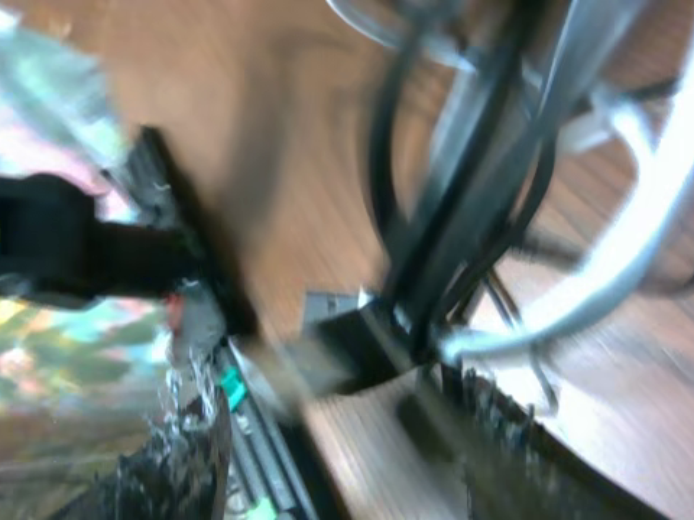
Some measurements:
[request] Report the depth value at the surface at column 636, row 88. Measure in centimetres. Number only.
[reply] 20.4
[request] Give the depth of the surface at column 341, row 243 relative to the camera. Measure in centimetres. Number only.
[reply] 31.1
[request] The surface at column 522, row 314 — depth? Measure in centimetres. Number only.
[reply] 22.5
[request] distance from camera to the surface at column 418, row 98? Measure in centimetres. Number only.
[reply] 28.3
